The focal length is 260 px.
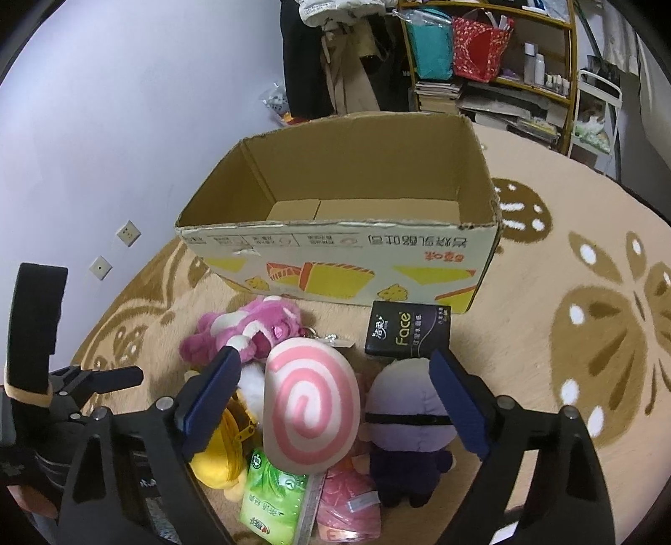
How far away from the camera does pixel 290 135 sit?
24.5 cm

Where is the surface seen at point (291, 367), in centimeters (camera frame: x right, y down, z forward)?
(-2.3, 5.0, 13.0)

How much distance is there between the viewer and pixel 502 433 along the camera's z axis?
5.2cm

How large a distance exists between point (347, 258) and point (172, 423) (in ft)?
0.441

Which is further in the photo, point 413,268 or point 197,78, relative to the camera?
point 197,78

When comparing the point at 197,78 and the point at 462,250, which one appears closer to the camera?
the point at 462,250

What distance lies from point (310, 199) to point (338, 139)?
99 millimetres

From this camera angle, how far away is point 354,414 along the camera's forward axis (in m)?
0.124

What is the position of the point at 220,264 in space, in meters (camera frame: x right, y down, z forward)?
(-0.106, -0.008, 0.222)

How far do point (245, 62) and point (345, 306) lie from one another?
1215mm

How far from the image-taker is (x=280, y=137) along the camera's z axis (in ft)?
0.816

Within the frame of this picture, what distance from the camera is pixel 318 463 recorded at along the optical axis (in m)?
0.107

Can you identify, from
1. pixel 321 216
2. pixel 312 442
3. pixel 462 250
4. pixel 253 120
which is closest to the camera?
pixel 312 442

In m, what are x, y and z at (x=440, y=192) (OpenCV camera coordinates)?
(0.116, -0.088, 0.261)

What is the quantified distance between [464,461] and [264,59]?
141.1 centimetres

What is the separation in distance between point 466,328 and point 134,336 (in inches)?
16.43

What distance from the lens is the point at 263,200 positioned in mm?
315

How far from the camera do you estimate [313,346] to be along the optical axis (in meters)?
0.137

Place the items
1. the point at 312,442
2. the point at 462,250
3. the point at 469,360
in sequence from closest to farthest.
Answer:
the point at 312,442, the point at 462,250, the point at 469,360

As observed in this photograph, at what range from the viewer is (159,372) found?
226 mm

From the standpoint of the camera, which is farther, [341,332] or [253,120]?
[253,120]

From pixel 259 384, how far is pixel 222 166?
212 millimetres

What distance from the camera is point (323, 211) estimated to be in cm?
30.6
